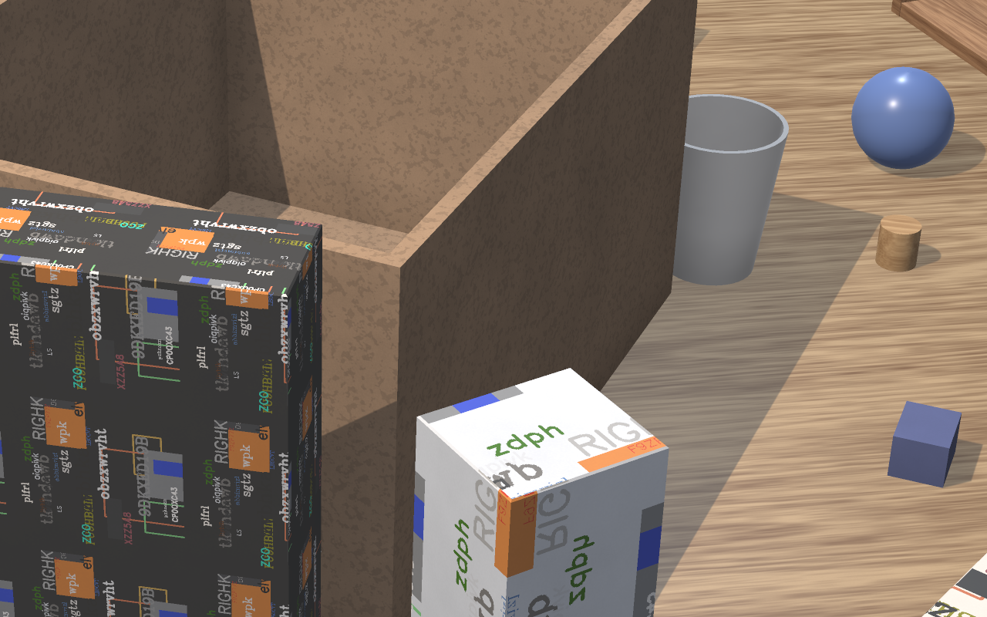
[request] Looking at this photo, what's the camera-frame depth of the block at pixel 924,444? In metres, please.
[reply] 1.24
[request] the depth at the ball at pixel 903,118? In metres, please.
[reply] 1.53
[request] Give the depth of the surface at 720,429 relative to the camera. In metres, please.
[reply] 1.29
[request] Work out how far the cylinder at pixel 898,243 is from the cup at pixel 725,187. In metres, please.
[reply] 0.13
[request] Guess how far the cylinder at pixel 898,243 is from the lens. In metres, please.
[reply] 1.44
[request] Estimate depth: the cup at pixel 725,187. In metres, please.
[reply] 1.38
